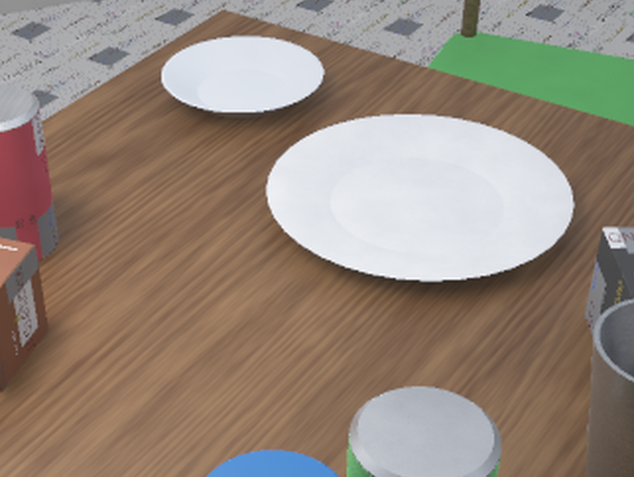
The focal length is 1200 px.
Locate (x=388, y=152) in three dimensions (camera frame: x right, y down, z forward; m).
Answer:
(0.058, -0.070, 1.002)

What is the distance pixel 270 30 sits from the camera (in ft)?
3.94

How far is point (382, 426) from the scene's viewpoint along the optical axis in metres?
0.59

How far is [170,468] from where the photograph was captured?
712mm

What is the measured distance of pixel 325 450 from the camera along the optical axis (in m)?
0.73

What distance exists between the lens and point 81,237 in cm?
90.8

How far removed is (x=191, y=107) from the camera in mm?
1074

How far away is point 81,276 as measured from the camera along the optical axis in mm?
867

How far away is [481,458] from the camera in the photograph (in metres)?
0.57

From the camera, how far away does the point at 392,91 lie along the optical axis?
1101mm
